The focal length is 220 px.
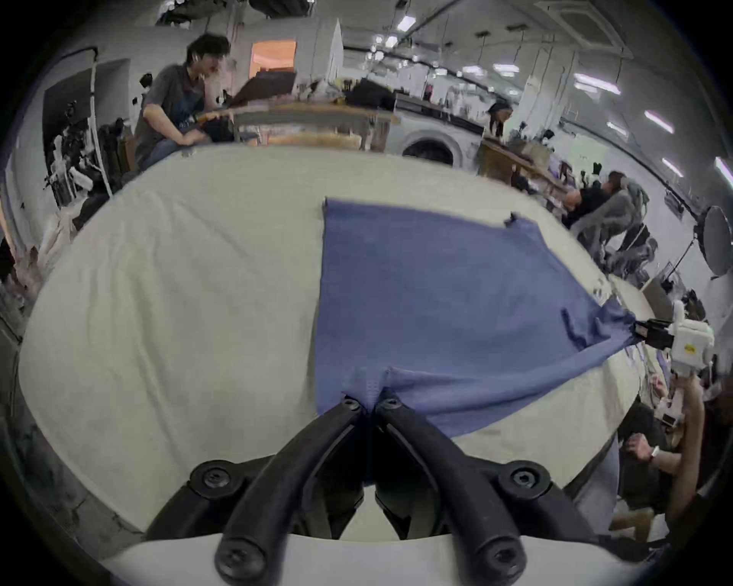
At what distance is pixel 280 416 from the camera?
16.2 centimetres

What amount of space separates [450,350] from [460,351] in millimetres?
14

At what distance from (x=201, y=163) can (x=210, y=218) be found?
425 mm

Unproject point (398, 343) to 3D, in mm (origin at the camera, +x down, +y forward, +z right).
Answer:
(53, 226, 34)

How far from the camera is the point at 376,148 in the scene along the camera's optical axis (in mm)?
1107

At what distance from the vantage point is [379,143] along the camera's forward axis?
1070 mm

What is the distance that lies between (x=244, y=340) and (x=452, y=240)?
0.381m

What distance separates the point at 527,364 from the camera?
22.6 centimetres

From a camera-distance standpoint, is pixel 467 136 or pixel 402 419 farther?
pixel 467 136

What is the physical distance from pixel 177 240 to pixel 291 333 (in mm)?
269

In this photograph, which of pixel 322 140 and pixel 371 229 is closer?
pixel 371 229

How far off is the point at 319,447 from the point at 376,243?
30.5cm

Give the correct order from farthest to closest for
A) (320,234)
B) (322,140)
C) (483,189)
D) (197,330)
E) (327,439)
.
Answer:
(322,140), (483,189), (320,234), (197,330), (327,439)

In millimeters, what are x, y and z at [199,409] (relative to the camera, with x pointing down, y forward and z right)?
(107, 143, -154)

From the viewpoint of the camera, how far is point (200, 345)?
7.17 inches

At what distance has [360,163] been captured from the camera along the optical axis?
62.3cm

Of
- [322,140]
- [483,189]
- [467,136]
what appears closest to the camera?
[483,189]

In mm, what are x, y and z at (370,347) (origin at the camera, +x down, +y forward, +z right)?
(55, 218, 3)

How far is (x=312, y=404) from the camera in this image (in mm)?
175

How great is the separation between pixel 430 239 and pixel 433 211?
12.6 cm

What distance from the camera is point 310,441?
65mm

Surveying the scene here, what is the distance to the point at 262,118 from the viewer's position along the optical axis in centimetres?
79.2

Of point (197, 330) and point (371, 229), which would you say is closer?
point (197, 330)
